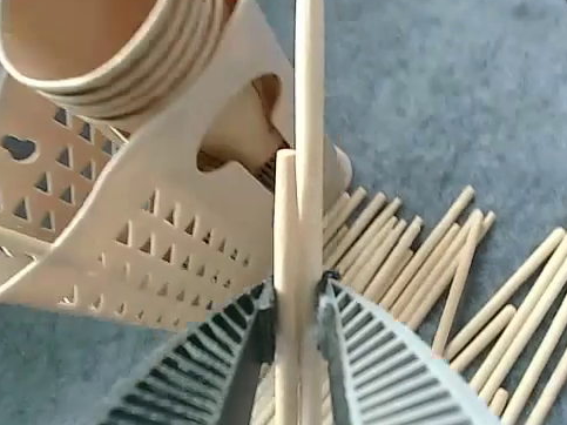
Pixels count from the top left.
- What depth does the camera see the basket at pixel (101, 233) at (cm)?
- 20.0 cm
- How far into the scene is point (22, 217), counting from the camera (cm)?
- 26.1 cm
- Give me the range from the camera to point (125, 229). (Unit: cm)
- 21.0 cm
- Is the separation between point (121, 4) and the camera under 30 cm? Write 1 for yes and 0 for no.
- 1
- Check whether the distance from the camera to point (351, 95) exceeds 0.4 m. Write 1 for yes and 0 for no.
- 0
